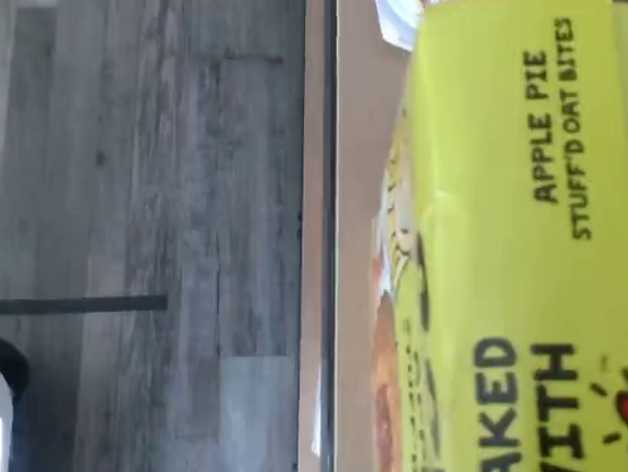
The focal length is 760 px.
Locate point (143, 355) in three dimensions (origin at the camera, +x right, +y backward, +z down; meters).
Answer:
(-0.216, -0.981, 0.151)

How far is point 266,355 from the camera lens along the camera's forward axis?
98.8 centimetres

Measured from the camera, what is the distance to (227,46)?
3.598 feet

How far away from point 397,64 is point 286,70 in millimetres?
811

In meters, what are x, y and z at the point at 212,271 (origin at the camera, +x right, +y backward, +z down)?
(-0.134, -1.012, 0.047)

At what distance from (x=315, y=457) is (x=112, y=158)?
0.481 meters

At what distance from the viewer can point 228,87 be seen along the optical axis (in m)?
1.080

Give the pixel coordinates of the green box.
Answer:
(546, 282)

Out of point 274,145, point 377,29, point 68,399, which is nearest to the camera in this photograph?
point 377,29

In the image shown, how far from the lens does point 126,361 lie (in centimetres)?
97.9

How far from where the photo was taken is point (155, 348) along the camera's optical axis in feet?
3.228

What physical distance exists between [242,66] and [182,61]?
0.085 meters

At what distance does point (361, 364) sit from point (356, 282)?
0.030 meters

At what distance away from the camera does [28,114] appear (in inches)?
41.74

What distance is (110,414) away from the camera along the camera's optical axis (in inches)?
37.87

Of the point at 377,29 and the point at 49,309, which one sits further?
the point at 49,309

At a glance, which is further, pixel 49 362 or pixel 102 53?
pixel 102 53

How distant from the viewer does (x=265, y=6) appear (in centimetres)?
111.5
